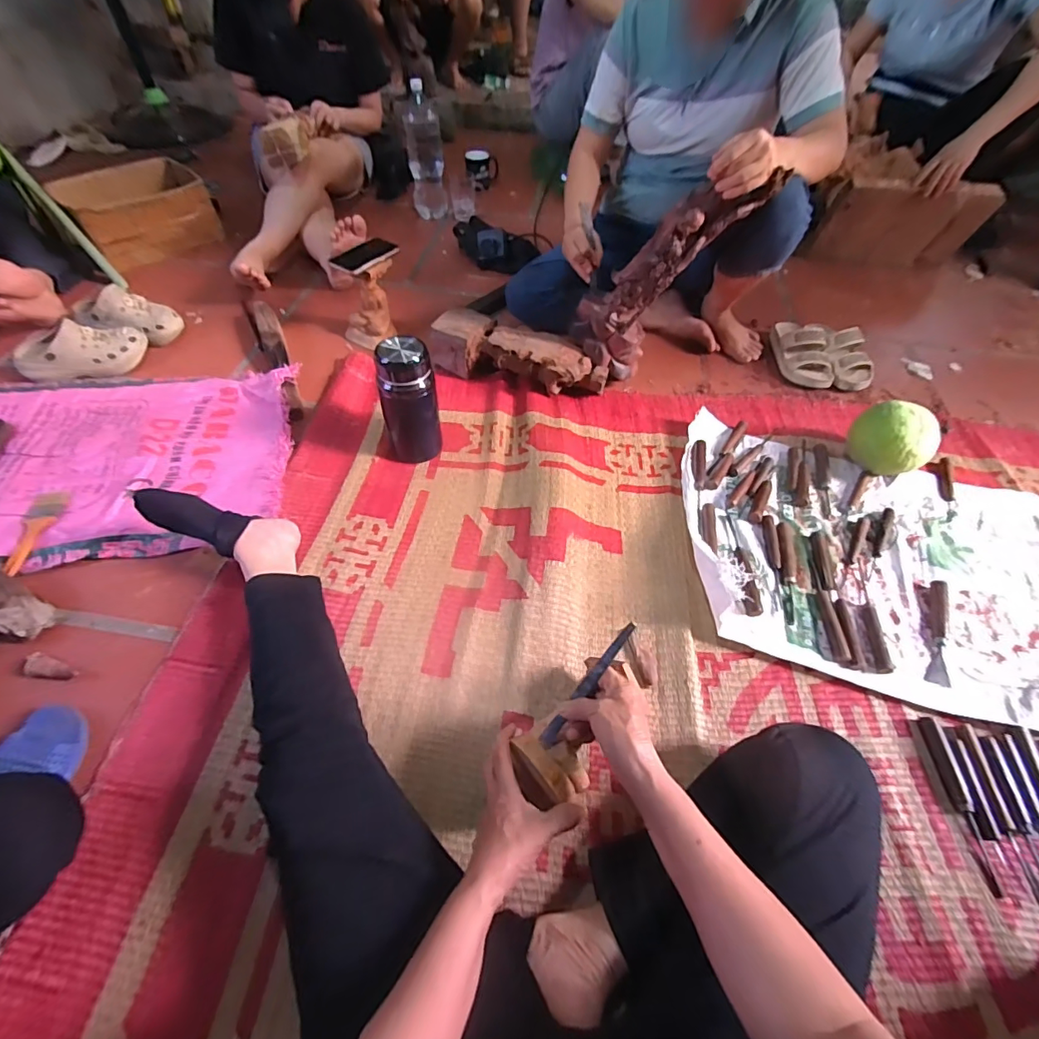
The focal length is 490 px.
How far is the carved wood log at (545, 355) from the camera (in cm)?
104.9
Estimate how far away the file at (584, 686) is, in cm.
53.4
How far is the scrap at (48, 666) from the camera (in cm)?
65.5
